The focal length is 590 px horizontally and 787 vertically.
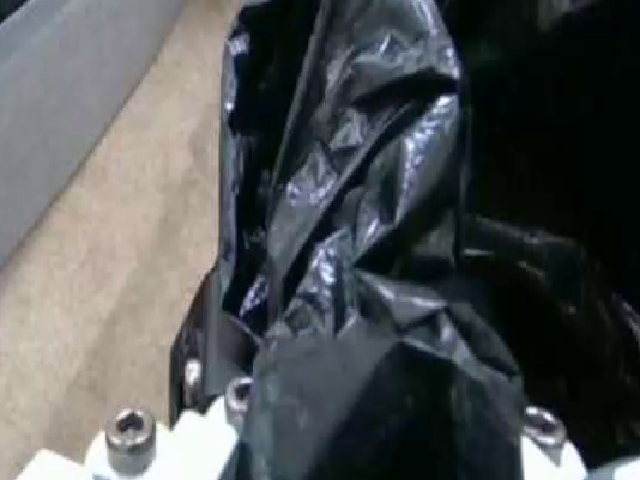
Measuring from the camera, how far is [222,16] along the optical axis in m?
1.121

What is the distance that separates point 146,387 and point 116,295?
0.359 ft

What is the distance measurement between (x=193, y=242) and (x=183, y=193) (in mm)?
80

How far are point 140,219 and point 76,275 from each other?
106 millimetres

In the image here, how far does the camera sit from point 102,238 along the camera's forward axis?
691 millimetres

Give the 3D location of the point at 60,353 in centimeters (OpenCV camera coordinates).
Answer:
(-27.0, 8.9, 57.8)

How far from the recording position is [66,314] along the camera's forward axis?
611mm

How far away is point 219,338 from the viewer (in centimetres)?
13.1

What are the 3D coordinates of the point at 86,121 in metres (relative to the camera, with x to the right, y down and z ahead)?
(-0.317, -0.121, 0.763)

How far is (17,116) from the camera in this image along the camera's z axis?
0.610 m

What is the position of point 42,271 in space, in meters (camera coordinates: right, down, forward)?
(-0.323, 0.027, 0.644)

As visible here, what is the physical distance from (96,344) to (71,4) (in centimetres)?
32.3

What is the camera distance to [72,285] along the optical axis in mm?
637

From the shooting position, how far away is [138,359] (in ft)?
1.937

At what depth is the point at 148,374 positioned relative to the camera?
582mm

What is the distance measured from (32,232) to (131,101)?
0.270m

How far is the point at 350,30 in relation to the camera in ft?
0.433
